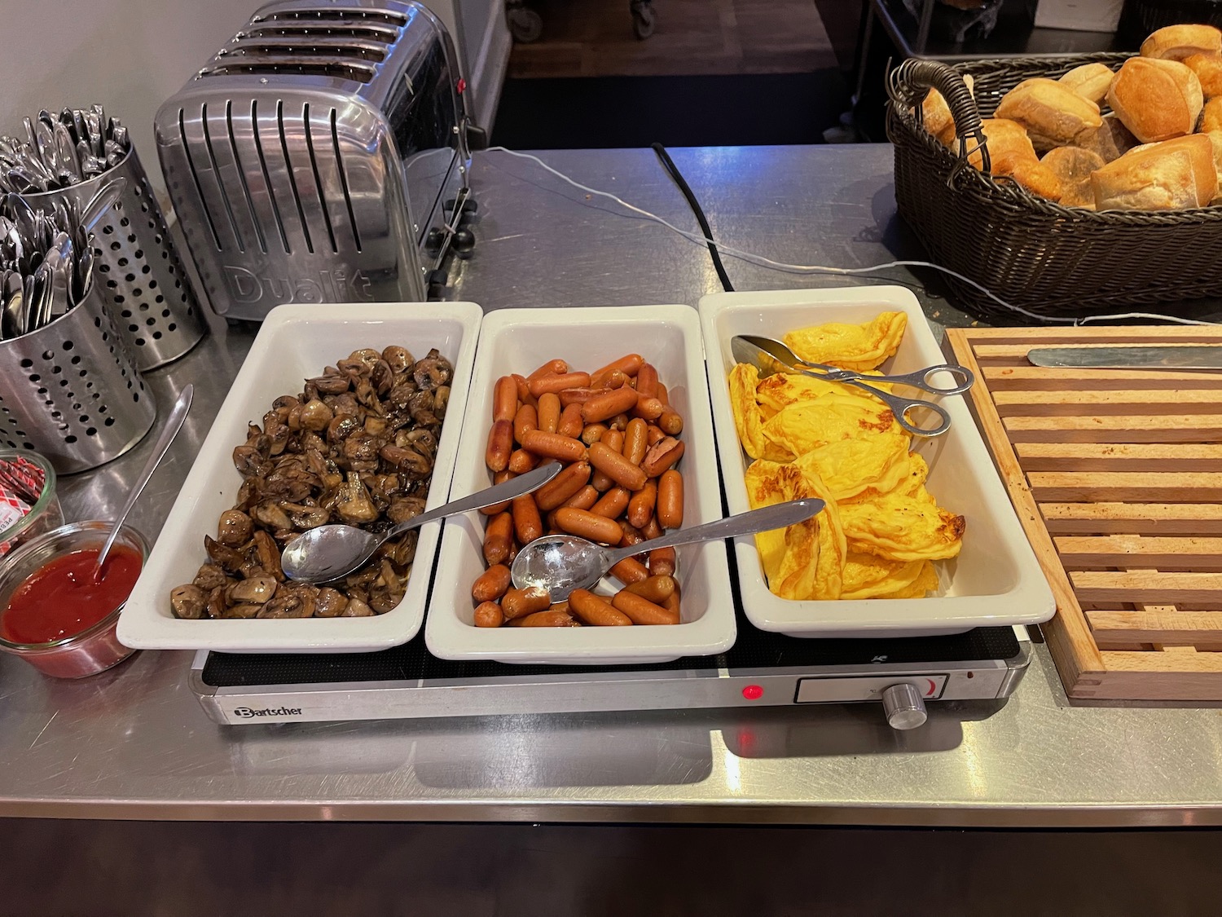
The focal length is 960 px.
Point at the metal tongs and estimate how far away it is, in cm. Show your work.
Pixel: (859, 381)
Edge pixels: (730, 346), (962, 393)
Size in pixels = √((962 − 730)² + (393 − 346)²) = 237 px
Actual size ≈ 17.1 cm
Depth = focal length × actual size ÷ size in pixels = 960 × 17.1 ÷ 237 = 69.3 cm
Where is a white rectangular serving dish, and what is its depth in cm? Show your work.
Pixel: (219, 478)
Edge pixels: (192, 647), (405, 302)
Size in pixels = √((405 − 192)² + (647 − 302)²) = 405 px
Actual size ≈ 26.7 cm
Depth = focal length × actual size ÷ size in pixels = 960 × 26.7 ÷ 405 = 63.3 cm
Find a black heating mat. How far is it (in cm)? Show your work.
Pixel: (735, 658)
Edge pixels: (203, 676), (1016, 645)
Size in pixels = √((1016 − 203)² + (676 − 645)²) = 814 px
Actual size ≈ 48.2 cm
Depth = focal length × actual size ÷ size in pixels = 960 × 48.2 ÷ 814 = 56.8 cm
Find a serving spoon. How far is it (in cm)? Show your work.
Pixel: (595, 559)
Edge pixels: (512, 576), (823, 505)
Size in pixels = √((823 − 512)² + (576 − 505)²) = 319 px
Actual size ≈ 19.7 cm
Depth = focal length × actual size ÷ size in pixels = 960 × 19.7 ÷ 319 = 59.3 cm
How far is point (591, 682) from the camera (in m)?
0.563
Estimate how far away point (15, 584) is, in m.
0.615
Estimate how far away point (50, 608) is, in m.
0.607
